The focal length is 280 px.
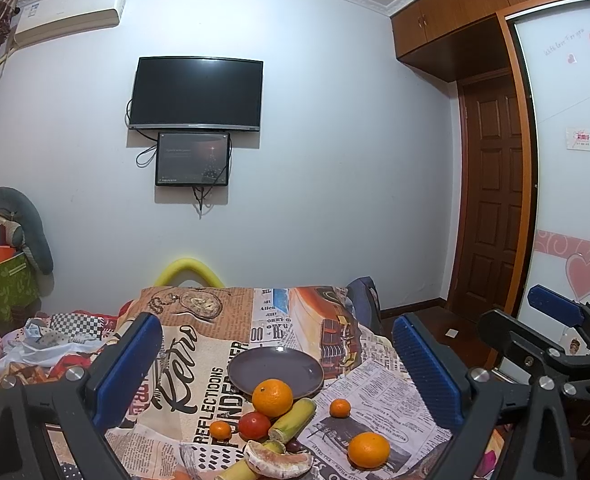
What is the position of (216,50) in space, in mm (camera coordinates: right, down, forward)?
(-448, -1128, 1324)

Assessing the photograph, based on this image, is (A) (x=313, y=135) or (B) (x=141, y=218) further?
(A) (x=313, y=135)

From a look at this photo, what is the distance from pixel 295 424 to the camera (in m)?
0.358

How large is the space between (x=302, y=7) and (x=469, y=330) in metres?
2.687

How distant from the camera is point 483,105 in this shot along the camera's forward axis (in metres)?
1.664

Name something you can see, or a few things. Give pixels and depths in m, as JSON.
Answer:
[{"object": "plate", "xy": [276, 371], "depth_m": 0.535}]

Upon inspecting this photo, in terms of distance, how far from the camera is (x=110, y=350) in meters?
0.076

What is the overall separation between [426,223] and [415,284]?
20.04 inches

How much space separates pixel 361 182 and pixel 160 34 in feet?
5.324

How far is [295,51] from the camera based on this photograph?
1479mm

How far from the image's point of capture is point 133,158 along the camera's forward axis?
4.225 feet

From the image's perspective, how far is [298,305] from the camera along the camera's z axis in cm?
82.1

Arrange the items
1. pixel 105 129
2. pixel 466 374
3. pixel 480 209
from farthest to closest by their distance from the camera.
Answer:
pixel 480 209
pixel 105 129
pixel 466 374

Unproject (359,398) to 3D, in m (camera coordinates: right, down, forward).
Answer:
(0.127, 0.303, 0.459)

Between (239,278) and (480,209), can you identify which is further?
(480,209)

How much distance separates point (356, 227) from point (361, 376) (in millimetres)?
1378

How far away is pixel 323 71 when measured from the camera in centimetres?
156.6

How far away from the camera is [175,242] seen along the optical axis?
57.08 inches
